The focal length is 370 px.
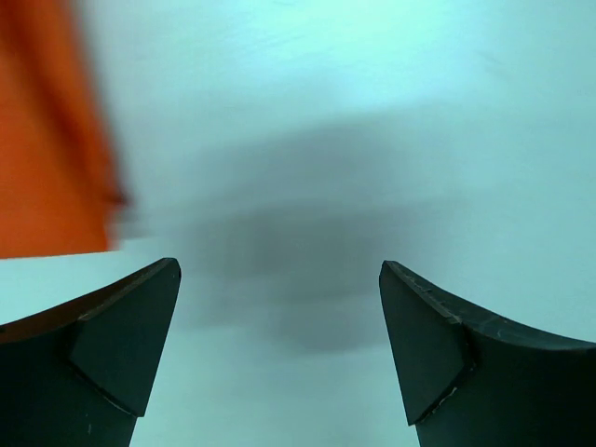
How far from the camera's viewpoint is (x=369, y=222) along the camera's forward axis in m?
0.196

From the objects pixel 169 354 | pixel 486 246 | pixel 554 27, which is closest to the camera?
pixel 554 27

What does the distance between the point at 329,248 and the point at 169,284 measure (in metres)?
0.093

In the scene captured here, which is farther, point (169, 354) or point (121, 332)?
point (169, 354)

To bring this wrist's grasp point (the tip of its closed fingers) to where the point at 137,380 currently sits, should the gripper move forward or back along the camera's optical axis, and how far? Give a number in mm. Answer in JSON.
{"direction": "back", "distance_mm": 37}

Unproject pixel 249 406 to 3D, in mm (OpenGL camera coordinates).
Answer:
(-29, -123, -250)

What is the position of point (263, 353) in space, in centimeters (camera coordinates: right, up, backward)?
(-1.8, -8.1, -23.3)

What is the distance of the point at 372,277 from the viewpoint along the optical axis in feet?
0.679

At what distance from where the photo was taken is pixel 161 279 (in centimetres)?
13.2

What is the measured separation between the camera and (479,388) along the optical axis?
0.070 meters

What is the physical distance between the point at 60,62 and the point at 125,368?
15.5cm

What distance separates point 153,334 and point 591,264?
8.65 inches

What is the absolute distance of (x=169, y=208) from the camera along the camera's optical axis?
20.2cm

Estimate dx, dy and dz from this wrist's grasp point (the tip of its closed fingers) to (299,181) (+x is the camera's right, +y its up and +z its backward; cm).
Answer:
(1.0, 4.1, -4.2)

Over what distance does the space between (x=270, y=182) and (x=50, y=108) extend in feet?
0.382

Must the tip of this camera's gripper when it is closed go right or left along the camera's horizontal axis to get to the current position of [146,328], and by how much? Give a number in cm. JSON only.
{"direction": "left", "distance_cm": 4.2}

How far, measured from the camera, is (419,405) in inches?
4.07

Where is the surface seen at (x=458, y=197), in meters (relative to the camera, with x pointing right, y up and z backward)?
(0.086, 0.015, -0.187)

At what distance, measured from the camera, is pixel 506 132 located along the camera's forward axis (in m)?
0.174

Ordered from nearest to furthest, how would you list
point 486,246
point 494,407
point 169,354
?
1. point 494,407
2. point 486,246
3. point 169,354

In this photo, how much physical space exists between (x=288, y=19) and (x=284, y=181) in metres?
0.075

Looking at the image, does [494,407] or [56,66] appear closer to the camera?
[494,407]

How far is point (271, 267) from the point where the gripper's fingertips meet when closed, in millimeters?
61

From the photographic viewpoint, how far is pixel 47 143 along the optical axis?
0.611 ft

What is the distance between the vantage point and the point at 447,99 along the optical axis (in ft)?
0.561

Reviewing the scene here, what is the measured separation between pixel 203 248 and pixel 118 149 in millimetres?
69

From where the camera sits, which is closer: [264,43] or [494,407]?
[494,407]
